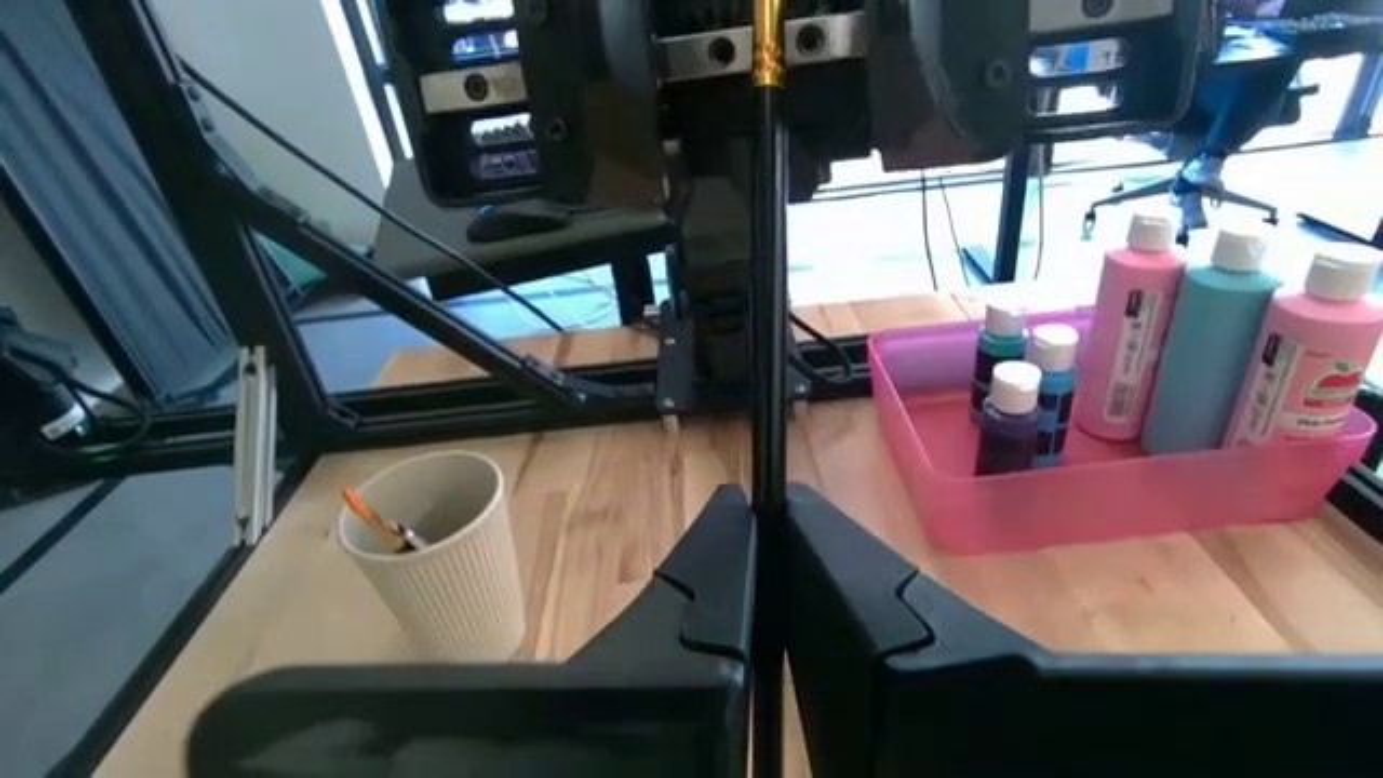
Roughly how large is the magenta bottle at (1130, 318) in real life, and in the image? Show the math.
Physical span ≈ 15.7 cm
Edges: (1100, 437), (1157, 213)
Span in pixels = √((1157 − 1100)² + (437 − 213)²) = 231 px
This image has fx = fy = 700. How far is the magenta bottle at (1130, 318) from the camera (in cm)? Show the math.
Distance from the camera = focal length × physical span ÷ span in pixels = 700 × 15.7 ÷ 231 = 47.6 cm
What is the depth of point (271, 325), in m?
0.536
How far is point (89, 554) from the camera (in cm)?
181.4
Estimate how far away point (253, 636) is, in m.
0.433
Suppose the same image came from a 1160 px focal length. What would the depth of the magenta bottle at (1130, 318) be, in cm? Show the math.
Distance from the camera = focal length × physical span ÷ span in pixels = 1160 × 15.7 ÷ 231 = 78.8 cm
